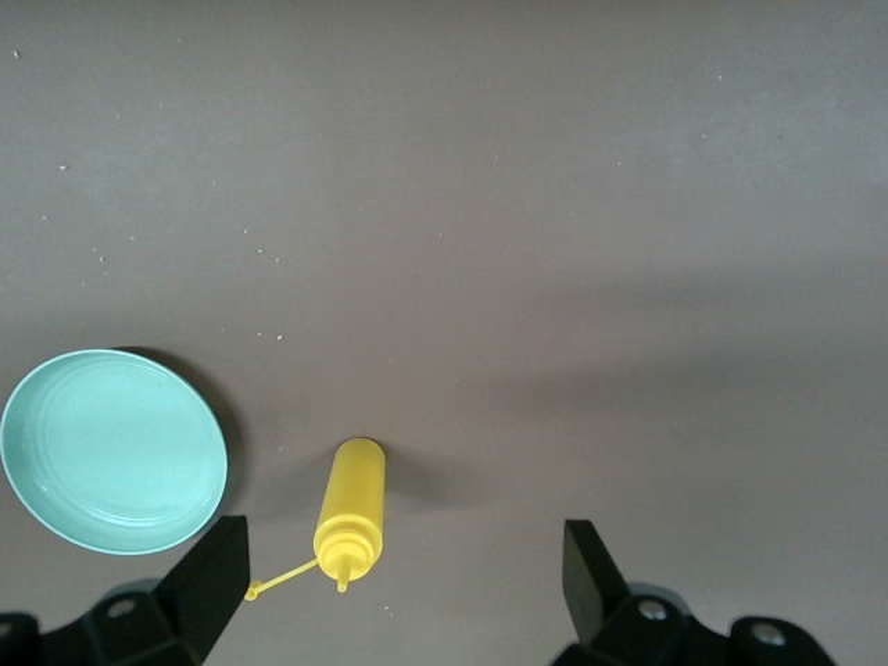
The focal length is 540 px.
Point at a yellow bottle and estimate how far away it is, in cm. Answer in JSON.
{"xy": [350, 523], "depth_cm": 36.2}
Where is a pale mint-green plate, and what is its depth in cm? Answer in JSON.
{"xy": [113, 447], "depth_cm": 49.6}
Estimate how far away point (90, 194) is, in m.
0.448
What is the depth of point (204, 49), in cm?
42.2
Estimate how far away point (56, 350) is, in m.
0.479
